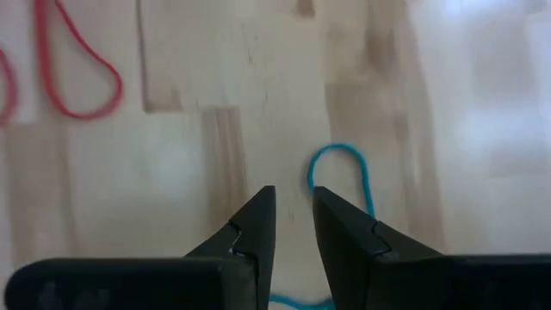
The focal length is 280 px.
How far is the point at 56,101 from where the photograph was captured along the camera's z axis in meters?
0.12

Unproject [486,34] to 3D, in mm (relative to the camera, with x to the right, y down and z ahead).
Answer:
(124, -70, 162)

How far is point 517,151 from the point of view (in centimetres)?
15.9

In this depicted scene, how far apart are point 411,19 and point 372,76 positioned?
42 millimetres

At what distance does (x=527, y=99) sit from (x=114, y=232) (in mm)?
231

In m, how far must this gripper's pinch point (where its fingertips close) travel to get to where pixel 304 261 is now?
0.04

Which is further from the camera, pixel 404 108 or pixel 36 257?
pixel 404 108

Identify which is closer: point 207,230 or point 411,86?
point 207,230

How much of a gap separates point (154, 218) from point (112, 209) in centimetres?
1.8

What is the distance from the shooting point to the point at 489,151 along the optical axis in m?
0.16

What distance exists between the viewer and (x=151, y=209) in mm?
124

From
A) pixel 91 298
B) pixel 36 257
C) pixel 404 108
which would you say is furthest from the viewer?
pixel 404 108

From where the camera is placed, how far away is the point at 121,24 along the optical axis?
12.8cm

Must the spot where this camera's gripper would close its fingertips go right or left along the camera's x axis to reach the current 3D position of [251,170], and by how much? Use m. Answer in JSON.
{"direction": "left", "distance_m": 0.021}

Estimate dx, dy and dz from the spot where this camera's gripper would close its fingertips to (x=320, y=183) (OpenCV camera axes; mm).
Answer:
(12, -4, 29)

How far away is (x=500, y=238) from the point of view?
15.2 cm

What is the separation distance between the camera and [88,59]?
0.409ft

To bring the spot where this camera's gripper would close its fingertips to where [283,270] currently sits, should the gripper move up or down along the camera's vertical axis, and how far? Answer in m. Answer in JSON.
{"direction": "down", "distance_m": 0.037}

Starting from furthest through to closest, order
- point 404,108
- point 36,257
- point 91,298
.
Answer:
point 404,108 > point 36,257 > point 91,298

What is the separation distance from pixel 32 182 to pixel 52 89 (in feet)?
0.13

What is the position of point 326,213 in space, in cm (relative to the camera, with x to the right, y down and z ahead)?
(1.7, 1.9, 9.0)

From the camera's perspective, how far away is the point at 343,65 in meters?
0.14

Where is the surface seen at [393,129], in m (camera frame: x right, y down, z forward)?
(0.063, -0.013, 0.147)

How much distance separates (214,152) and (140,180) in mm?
35

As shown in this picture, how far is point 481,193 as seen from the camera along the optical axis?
0.15 metres

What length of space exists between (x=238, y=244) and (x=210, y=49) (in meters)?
0.10
